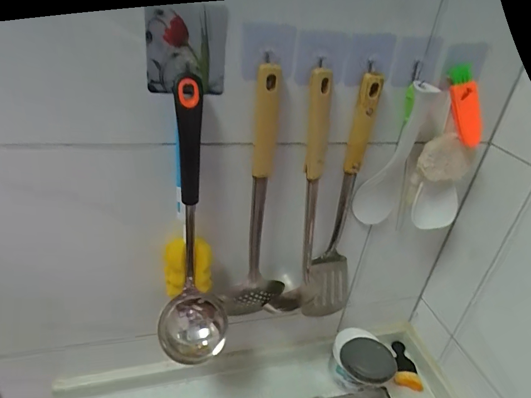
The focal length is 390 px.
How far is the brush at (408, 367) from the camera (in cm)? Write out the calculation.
Opposite edges: (394, 341), (414, 390)
Actual size parallel to the image plane ≈ 9.5 cm
Apparent size = √((414 − 394)² + (390 − 341)²) = 53 px
Distance from the camera = focal length × actual size ÷ apparent size = 390 × 9.5 ÷ 53 = 69.9 cm
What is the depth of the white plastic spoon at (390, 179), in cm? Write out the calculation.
Opposite edges: (435, 86), (363, 224)
Actual size parallel to the image plane ≈ 19.9 cm
Apparent size = √((435 − 363)² + (224 − 86)²) = 156 px
Distance from the camera = focal length × actual size ÷ apparent size = 390 × 19.9 ÷ 156 = 49.7 cm
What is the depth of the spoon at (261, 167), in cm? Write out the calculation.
Opposite edges: (279, 65), (239, 315)
Actual size parallel to the image plane ≈ 30.2 cm
Apparent size = √((279 − 239)² + (315 − 65)²) = 253 px
Distance from the camera = focal length × actual size ÷ apparent size = 390 × 30.2 ÷ 253 = 46.6 cm
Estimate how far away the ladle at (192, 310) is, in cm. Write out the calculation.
Opposite edges: (192, 74), (192, 365)
Actual size parallel to the image plane ≈ 31.9 cm
Apparent size = 365 − 74 = 291 px
Distance from the camera = focal length × actual size ÷ apparent size = 390 × 31.9 ÷ 291 = 42.8 cm
